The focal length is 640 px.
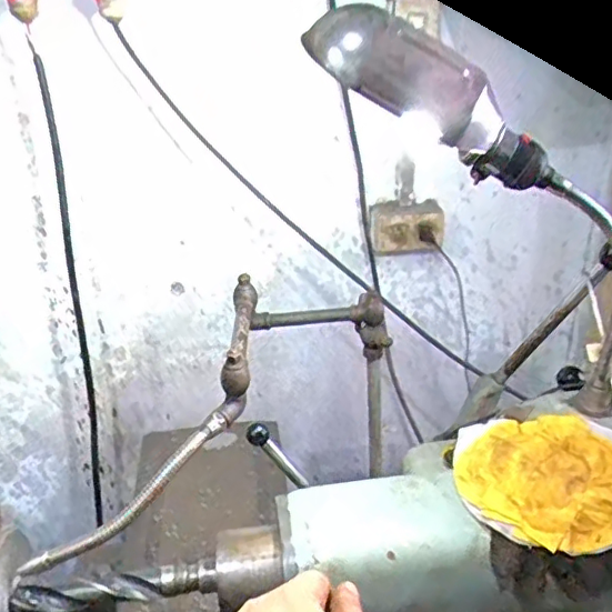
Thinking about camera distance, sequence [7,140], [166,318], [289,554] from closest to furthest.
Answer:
[289,554] → [7,140] → [166,318]

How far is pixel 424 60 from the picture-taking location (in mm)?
419

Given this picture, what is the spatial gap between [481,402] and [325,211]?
440 millimetres

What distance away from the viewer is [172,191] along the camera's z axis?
3.512 feet

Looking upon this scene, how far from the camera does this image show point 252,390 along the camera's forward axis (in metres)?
1.286

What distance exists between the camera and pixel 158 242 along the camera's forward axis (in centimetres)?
109.8

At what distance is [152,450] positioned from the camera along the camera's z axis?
0.974 m

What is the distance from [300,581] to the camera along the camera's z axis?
15.89 inches

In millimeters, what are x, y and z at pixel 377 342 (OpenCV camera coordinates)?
(90, 46, 804)

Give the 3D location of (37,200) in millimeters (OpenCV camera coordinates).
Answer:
(-436, -171, 1038)

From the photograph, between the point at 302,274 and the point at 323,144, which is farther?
the point at 302,274

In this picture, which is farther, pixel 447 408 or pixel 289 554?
pixel 447 408

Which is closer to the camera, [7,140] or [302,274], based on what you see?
[7,140]

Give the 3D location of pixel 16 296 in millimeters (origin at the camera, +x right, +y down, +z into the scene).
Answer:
(-504, -17, 1110)

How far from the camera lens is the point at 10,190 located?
1027 millimetres

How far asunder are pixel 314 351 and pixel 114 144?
0.515m

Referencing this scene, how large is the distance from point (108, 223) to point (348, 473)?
74.1cm

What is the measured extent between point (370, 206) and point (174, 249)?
13.57 inches

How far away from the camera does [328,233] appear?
1.097 m

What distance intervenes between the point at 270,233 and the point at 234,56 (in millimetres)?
308

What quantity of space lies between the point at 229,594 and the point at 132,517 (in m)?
0.113

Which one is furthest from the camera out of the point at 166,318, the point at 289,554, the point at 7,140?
the point at 166,318

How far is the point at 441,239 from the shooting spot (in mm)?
1137
